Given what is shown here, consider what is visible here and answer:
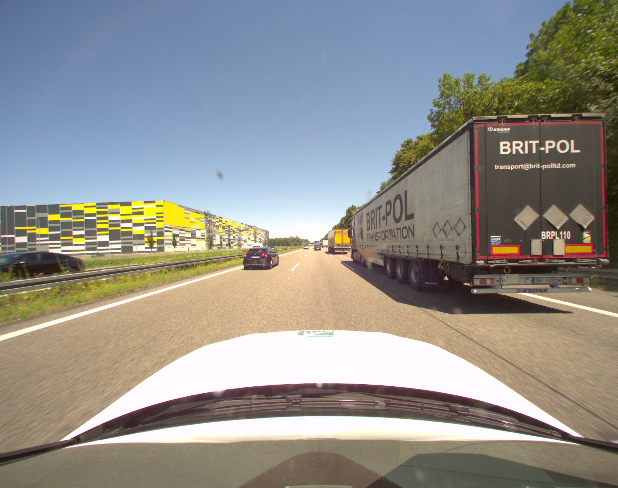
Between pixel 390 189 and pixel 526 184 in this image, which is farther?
pixel 390 189

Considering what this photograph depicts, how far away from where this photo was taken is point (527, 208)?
3.51 metres

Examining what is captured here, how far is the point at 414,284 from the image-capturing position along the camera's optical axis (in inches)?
294

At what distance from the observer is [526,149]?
138 inches

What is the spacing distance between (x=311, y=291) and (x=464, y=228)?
460cm

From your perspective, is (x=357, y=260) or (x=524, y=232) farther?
(x=357, y=260)

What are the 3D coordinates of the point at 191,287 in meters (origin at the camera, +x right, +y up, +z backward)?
(-4.56, -1.64, -8.66)

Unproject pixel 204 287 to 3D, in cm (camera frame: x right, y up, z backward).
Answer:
(-402, -165, -854)

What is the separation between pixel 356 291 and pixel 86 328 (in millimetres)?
6489

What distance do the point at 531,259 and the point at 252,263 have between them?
1108 cm

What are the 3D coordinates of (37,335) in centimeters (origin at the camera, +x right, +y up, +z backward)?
(-491, -163, -412)

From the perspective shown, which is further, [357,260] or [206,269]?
[357,260]

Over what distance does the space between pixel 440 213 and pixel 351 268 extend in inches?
349

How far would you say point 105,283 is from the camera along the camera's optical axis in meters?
9.16

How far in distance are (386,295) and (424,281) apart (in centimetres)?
121

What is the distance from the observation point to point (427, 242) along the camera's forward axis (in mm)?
6522

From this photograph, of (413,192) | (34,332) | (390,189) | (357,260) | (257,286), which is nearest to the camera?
(34,332)

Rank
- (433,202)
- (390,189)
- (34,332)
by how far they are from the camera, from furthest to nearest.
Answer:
(390,189) → (433,202) → (34,332)

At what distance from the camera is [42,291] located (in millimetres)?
6853

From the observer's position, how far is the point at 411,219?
7503mm

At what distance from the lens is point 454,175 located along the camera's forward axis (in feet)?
17.1

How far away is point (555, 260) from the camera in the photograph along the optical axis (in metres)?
3.50

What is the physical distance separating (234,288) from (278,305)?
120 inches
